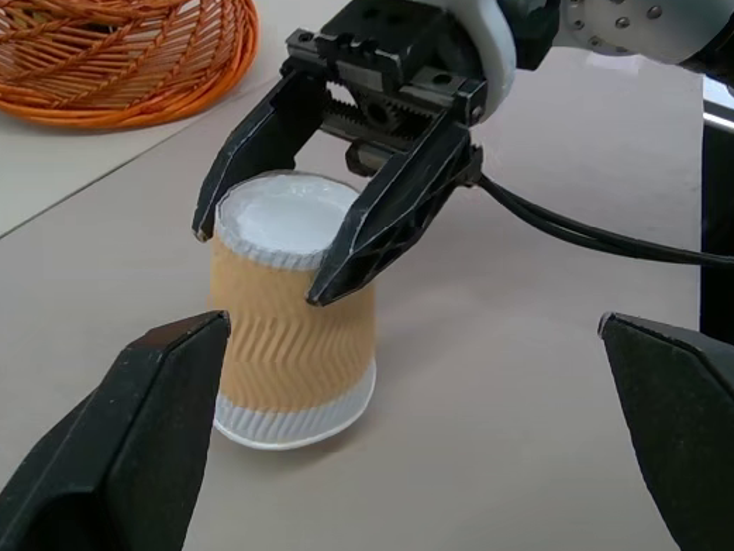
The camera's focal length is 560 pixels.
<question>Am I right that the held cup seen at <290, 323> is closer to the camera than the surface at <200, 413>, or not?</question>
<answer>No.</answer>
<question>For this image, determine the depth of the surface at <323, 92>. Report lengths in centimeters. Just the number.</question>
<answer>21.4</answer>
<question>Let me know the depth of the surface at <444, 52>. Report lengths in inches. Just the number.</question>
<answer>7.3</answer>
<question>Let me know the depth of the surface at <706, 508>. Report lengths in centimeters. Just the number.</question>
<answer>7.1</answer>
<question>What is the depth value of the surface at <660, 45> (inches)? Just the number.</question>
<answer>9.7</answer>
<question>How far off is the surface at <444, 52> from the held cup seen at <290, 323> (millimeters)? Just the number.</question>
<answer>104</answer>
